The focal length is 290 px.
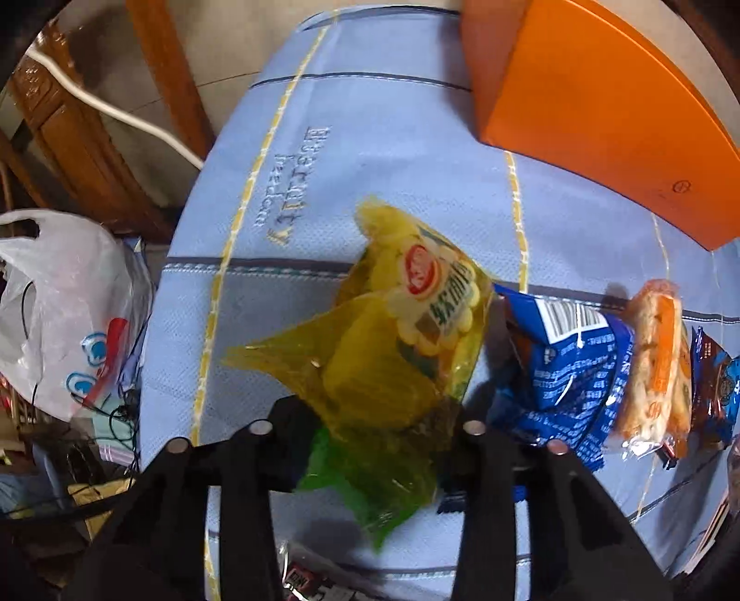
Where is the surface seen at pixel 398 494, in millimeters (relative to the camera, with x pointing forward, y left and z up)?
(80, -11, -64)

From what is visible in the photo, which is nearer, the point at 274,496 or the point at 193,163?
the point at 274,496

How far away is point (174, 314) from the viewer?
0.134 metres

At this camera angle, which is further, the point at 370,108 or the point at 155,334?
the point at 370,108

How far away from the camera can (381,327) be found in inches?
3.20

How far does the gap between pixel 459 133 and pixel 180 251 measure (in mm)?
187

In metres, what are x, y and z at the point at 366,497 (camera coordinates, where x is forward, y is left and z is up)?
(0.083, 0.000, -0.068)

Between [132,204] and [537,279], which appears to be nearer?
[537,279]

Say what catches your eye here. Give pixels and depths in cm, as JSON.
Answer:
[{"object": "blue tablecloth", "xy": [370, 153], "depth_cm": 14.9}, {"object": "yellow-green snack bag", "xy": [397, 351], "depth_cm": 8.0}]

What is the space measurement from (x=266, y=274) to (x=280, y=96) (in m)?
0.144

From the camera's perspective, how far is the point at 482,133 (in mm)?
142

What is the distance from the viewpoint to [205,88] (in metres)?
0.296

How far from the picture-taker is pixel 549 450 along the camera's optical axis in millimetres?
63

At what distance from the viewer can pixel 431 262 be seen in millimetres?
84

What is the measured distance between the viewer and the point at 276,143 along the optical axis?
154 millimetres

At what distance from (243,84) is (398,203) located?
1.239 feet

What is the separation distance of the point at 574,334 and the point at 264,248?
0.474ft

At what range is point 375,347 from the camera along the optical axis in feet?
0.266
